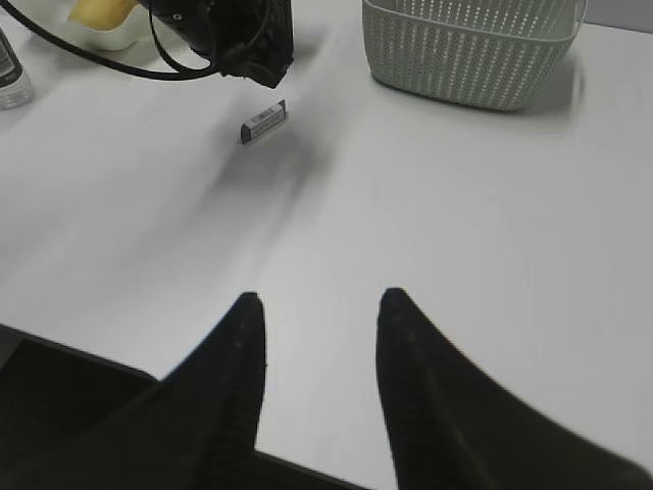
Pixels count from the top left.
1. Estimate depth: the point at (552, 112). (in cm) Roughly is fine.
50
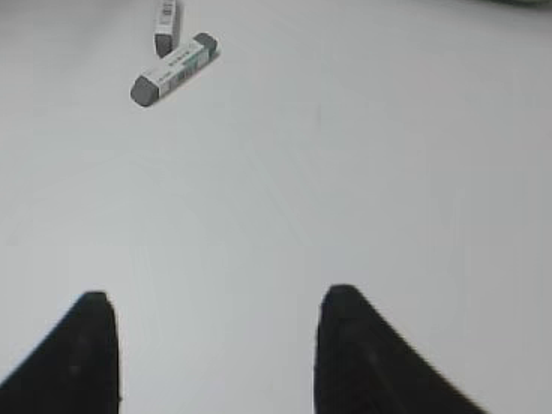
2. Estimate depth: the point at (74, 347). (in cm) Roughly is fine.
9
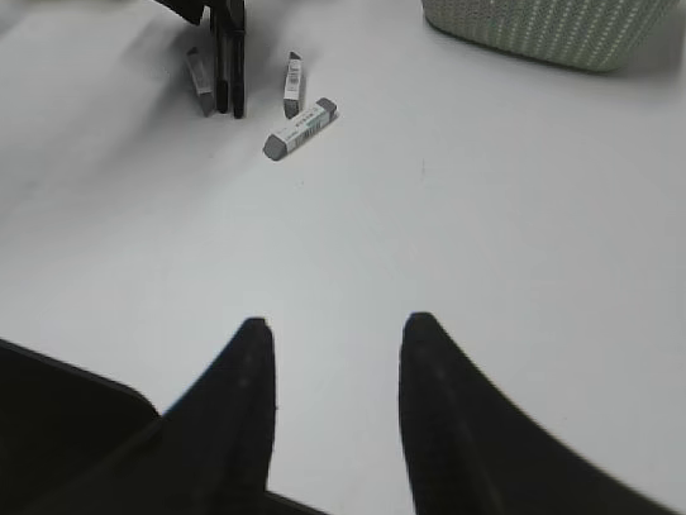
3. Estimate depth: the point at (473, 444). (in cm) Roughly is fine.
8
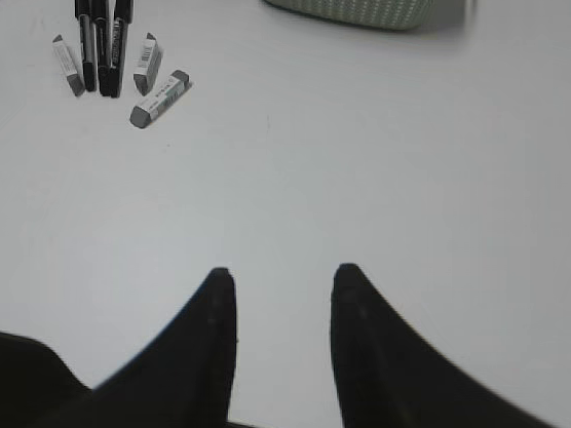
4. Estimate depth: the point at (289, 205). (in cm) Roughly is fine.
38
